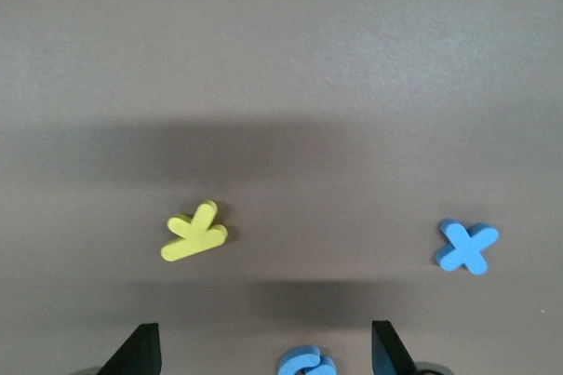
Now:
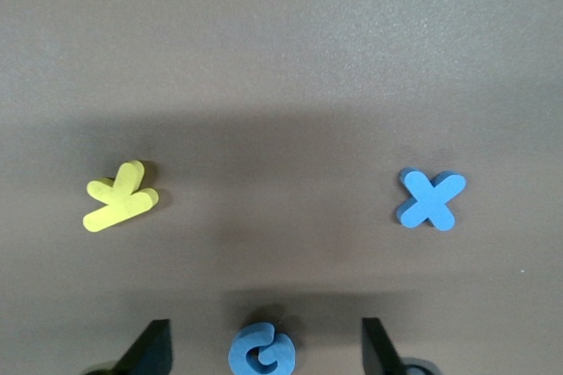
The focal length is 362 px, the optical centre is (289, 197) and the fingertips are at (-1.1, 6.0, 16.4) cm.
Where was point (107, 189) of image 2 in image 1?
[185, 225]
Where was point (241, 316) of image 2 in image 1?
[291, 339]
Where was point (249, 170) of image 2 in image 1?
[308, 210]
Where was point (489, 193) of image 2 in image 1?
[518, 243]
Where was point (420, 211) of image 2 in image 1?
[457, 257]
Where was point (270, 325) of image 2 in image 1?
[316, 348]
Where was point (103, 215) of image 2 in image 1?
[179, 247]
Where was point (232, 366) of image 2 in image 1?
out of view
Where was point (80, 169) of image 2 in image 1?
[161, 206]
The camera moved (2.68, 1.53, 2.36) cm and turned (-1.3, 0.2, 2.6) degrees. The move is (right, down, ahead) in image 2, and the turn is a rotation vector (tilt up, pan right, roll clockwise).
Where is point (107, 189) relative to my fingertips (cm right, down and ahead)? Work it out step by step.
Match in image 1: (185, 225)
Lens distortion: small
Without the rotation = (185, 225) rotated by (1.3, -0.2, -2.6) degrees = (185, 221)
Parallax in x = 185 - 107 = 78 px
Pixels from centre = 185 - 289 = -104 px
Depth = (focal length * move right - pixels from centre * move ahead) / parallax = (362 * 2.68 - (-104) * 2.36) / 78 = (970.16 - (-245.44)) / 78 = 1215.6 / 78 = 15.6 cm
Right of the camera = (x - centre x) * depth / focal length = (107 - 289) * 15.6 / 362 = -7.8 cm
Down from the camera = (y - centre y) * depth / focal length = (189 - 197) * 15.6 / 362 = -0.3 cm
Offset = (right, down, depth) - fingertips = (-7.8, -0.3, 15.6) - (-1.1, 6.0, 16.4) = (-6.7, -6.3, -0.8) cm
Would closing now pinch that exact spot? no
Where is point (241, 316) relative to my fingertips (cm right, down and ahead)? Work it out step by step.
Match in image 1: (291, 339)
Lens distortion: small
Without the rotation = (291, 339) rotated by (1.3, -0.2, -2.6) degrees = (296, 329)
Parallax in x = 296 - 241 = 55 px
Pixels from centre = 296 - 289 = 7 px
Depth = (focal length * move right - pixels from centre * move ahead) / parallax = (362 * 2.68 - 7 * 2.36) / 55 = (970.16 - 16.52) / 55 = 953.64 / 55 = 17.3 cm
Right of the camera = (x - centre x) * depth / focal length = (241 - 289) * 17.3 / 362 = -2.3 cm
Down from the camera = (y - centre y) * depth / focal length = (316 - 197) * 17.3 / 362 = 5.7 cm
Offset = (right, down, depth) - fingertips = (-2.3, 5.7, 17.3) - (-1.1, 6.0, 16.4) = (-1.2, -0.3, 0.9) cm
Would closing now pinch that exact spot? maybe
